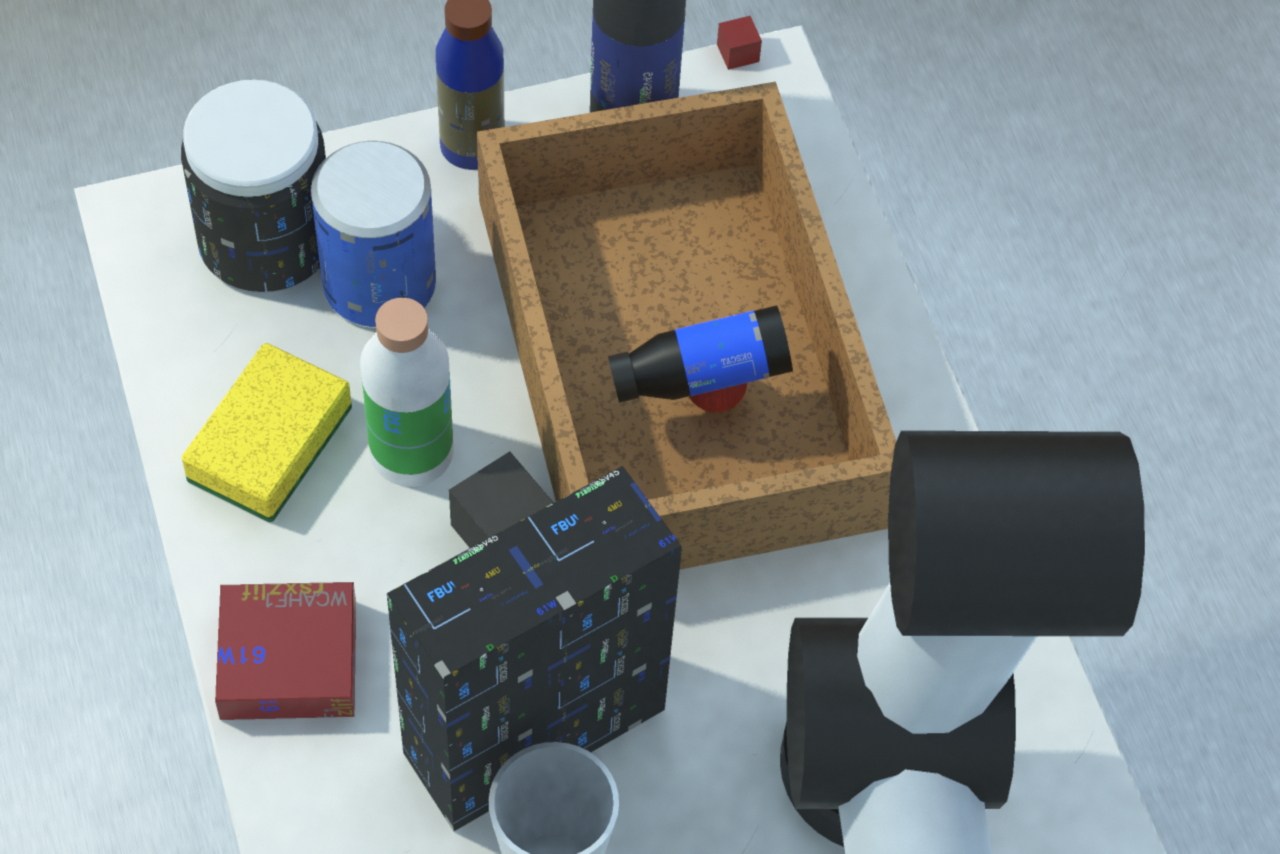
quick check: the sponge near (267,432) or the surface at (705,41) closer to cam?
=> sponge near (267,432)
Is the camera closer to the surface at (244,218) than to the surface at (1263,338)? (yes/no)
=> Yes.
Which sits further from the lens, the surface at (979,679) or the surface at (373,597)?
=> surface at (373,597)
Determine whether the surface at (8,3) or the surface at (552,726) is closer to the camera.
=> surface at (552,726)
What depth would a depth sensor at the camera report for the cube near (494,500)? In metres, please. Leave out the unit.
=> 1.57
